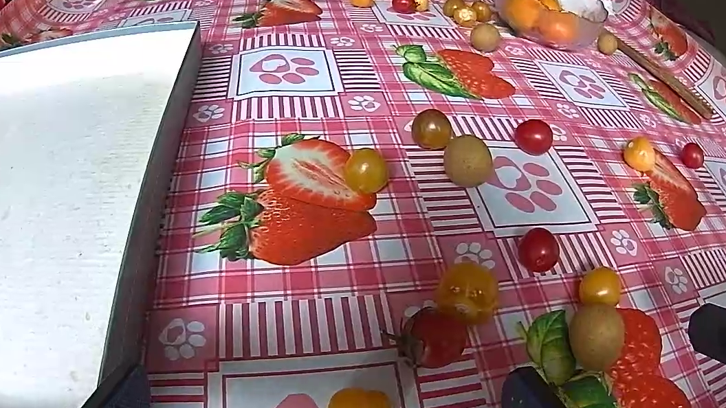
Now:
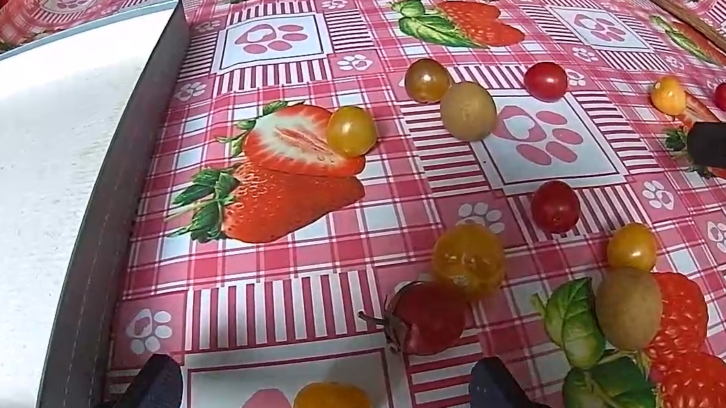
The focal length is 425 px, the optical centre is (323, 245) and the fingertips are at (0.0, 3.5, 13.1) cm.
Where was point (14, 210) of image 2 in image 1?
[26, 212]
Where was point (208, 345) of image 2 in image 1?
[241, 353]
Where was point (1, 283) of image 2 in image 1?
[16, 285]
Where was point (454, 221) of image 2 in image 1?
[453, 257]
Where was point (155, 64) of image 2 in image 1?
[180, 84]
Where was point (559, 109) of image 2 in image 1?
[543, 162]
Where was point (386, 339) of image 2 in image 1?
[399, 354]
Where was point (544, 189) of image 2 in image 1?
[529, 235]
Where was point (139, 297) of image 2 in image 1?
[171, 307]
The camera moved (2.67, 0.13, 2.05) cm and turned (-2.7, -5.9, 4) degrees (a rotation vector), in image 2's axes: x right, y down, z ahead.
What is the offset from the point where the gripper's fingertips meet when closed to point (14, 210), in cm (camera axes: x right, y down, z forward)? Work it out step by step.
Match in image 1: (26, 212)
Lens distortion: too large to triangulate
Depth by eye: about 18.0 cm
Right of the camera: about -16.3 cm
Down from the camera: about -1.9 cm
Offset = (right, down, depth) - fingertips = (-16.3, -1.9, 18.0) - (0.0, 3.5, 13.1) = (-16.3, -5.4, 4.9) cm
If I closed now, would that point be between the fingertips? no
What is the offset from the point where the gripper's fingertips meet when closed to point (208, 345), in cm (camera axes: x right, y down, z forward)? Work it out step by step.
Match in image 1: (241, 353)
Lens distortion: small
Corrected for the turn = (241, 353) rotated by (2.7, 5.9, -4) degrees = (293, 334)
Disparity in x = 293 - 208 = 85 px
Pixels from centre = 293 - 323 = -30 px
Depth = (focal length * move right - pixels from centre * move ahead) / disparity = (425 * 2.67 - (-30) * 2.05) / 85 = (1134.75 - (-61.5)) / 85 = 1196.25 / 85 = 14.1 cm
Right of the camera: about -4.0 cm
Down from the camera: about 3.4 cm
Offset = (right, down, depth) - fingertips = (-4.0, 3.4, 14.1) - (0.0, 3.5, 13.1) = (-4.0, -0.1, 1.0) cm
If I closed now, would that point be between the fingertips? maybe
